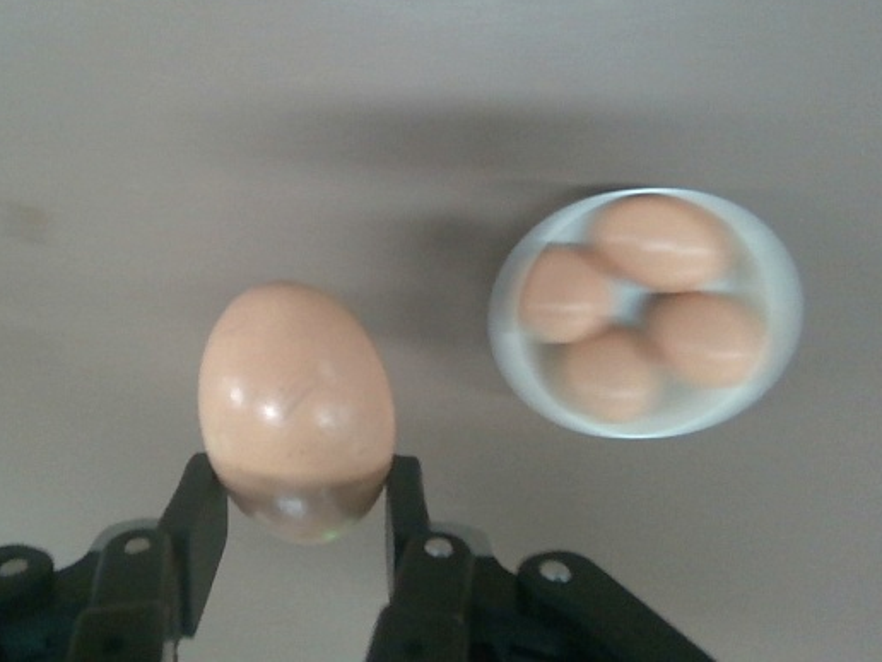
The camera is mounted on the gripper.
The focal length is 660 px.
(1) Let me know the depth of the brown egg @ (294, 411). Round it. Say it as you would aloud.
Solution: Fourteen centimetres
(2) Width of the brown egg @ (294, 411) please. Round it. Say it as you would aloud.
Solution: Four centimetres
